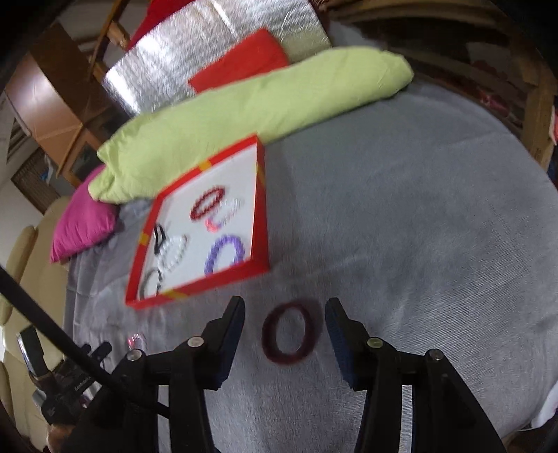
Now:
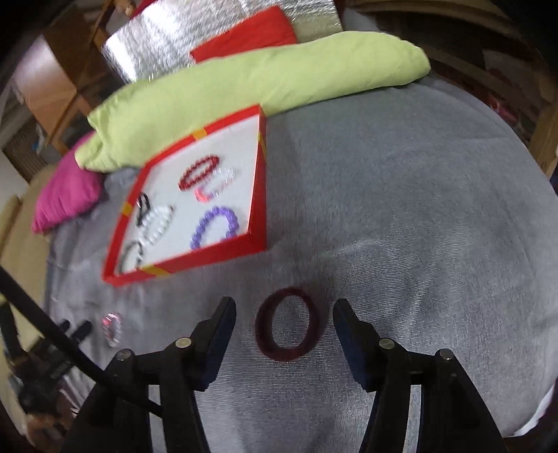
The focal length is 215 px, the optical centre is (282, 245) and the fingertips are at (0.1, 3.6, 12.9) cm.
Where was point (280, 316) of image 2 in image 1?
[282, 327]
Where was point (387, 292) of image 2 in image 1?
[373, 300]
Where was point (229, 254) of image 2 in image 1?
[238, 276]
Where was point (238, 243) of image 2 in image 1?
[244, 266]
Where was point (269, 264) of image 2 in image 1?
[271, 283]
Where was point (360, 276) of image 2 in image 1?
[348, 288]
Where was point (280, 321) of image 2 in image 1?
[282, 332]
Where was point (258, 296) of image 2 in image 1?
[262, 312]
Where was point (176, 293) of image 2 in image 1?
[194, 313]
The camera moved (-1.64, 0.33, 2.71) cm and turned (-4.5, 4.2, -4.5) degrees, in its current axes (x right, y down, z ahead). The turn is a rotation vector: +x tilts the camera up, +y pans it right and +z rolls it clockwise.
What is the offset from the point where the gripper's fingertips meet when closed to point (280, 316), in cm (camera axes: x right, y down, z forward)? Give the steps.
Match in image 1: (282, 327)
Lens distortion: too large to triangulate
Depth ≈ 15.2 cm
Right of the camera ≈ -0.1 cm
Down from the camera ≈ 5.2 cm
From the fingertips = (right, down, depth) - fingertips = (-0.1, 5.2, 15.2) - (0.1, 3.6, 12.9) = (-0.2, 1.6, 2.3) cm
Between the fingers? no
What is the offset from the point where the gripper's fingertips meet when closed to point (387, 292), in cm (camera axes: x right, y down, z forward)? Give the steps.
Match in image 1: (373, 300)
Lens distortion: large, but it has little effect on this depth
With the camera's turn undone = (373, 300) rotated by (4.5, -4.2, 4.5) degrees = (350, 287)
Shift in x = 350 - 387 = -37 px
Pixels from centre = 350 - 282 = 68 px
Depth = (focal length * move right - pixels from centre * move ahead) / shift = (215 * (-1.64) - 68 * 2.71) / (-37) = (-352.6 - 184.28) / (-37) = -536.88 / (-37) = 14.5 cm
Right of the camera ≈ 7.8 cm
Down from the camera ≈ 3.5 cm
From the fingertips = (right, down, depth) - fingertips = (7.8, 3.5, 14.5) - (0.1, 3.6, 12.9) = (7.7, -0.1, 1.6) cm
Between the fingers? no
